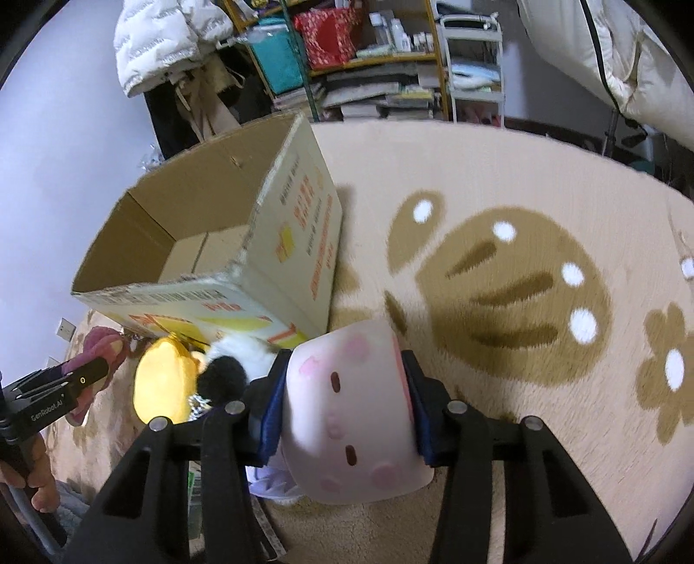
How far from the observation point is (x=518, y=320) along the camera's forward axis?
0.515 feet

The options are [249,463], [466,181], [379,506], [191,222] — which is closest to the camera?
[249,463]

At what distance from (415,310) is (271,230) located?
0.114 m

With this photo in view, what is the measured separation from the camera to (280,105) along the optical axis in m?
0.869

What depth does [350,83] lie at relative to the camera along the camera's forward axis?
816mm

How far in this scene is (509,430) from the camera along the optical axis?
0.064 meters

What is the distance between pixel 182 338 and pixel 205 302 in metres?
0.102

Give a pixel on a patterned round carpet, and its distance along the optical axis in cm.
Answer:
[520,282], 16.9 cm

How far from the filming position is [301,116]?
156mm

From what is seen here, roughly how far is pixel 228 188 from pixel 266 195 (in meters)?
0.145

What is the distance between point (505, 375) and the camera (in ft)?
0.468

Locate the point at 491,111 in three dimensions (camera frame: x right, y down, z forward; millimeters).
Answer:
(617, -751, 831)

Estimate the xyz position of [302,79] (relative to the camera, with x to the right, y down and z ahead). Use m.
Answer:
(-0.161, -0.766, 0.755)

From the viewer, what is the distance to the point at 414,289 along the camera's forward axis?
0.631 ft

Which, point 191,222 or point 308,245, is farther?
point 191,222

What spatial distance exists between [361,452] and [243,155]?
223mm

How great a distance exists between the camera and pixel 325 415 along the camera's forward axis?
8.0 centimetres

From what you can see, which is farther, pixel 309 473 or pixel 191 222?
pixel 191 222

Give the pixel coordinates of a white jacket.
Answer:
(165, 39)
